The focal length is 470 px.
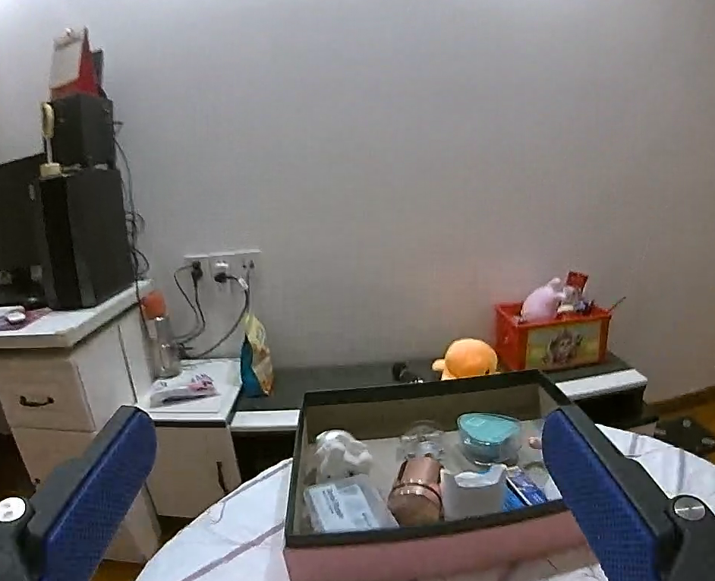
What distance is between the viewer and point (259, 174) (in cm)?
136.8

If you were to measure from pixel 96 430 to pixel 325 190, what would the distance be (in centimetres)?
93.5

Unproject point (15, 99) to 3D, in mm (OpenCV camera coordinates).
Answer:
(-1252, -691, 1268)

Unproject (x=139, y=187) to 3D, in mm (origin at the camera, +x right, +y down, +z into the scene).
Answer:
(-700, -326, 1361)

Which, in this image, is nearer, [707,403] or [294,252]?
[294,252]

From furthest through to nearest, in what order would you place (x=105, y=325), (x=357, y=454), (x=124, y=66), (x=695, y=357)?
(x=695, y=357)
(x=124, y=66)
(x=105, y=325)
(x=357, y=454)

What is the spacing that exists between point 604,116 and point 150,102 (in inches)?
59.39

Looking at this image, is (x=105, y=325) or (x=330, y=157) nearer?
(x=105, y=325)

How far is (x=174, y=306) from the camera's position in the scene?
4.721 feet

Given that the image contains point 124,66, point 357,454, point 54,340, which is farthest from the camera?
point 124,66

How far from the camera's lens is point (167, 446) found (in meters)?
1.138

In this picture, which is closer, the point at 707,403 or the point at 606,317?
the point at 606,317

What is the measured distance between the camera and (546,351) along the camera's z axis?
1.296 m

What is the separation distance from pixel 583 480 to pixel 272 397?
127.3 cm

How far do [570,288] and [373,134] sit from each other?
816mm

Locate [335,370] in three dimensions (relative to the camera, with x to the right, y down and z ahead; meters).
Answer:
(-0.070, 0.251, 1.462)

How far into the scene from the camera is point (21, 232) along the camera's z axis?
1.204 metres

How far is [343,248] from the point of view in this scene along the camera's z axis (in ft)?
4.688

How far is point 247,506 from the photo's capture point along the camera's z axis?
40.2 cm

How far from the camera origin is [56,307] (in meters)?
1.088

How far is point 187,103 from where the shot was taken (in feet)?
4.288

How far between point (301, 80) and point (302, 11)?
236 mm

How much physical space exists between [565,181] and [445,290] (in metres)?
0.542
